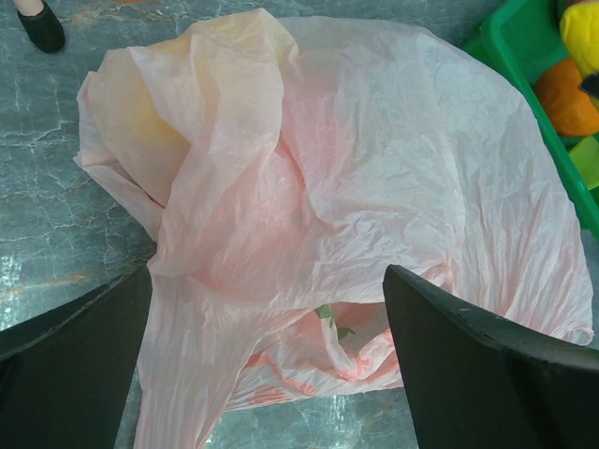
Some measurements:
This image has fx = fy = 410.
- camera depth of point 32,340 (mm): 78
- range to point 251,127 (mm): 183
- point 535,155 vs point 218,272 closest: point 218,272
- measured depth of point 41,72 (mm): 238
